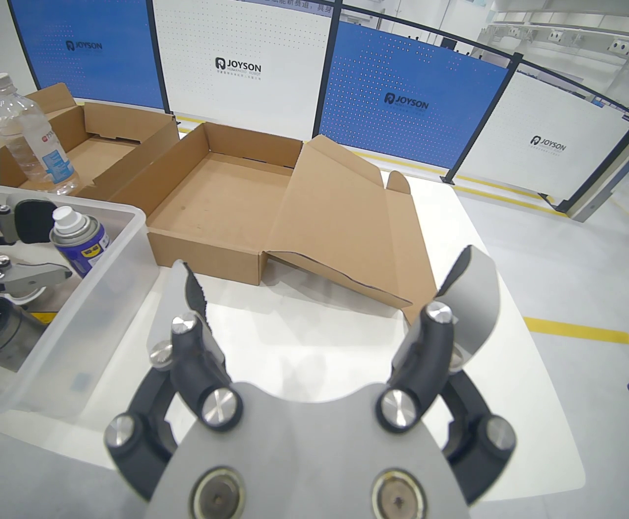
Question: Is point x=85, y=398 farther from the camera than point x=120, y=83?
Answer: nope

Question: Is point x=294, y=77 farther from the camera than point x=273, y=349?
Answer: yep

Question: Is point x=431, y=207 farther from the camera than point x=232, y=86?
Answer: nope

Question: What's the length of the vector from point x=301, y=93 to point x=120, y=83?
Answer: Point x=120, y=83 lies at a distance from point x=301, y=93 of about 1.74 m.

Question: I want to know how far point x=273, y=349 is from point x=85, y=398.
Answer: The direct distance between point x=273, y=349 and point x=85, y=398 works out to 0.18 m.

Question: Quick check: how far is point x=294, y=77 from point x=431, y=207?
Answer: The estimated distance from point x=431, y=207 to point x=294, y=77 is 1.99 m.

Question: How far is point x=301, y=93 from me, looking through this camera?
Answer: Along the camera's viewing axis, point x=301, y=93 is 2.00 m out.

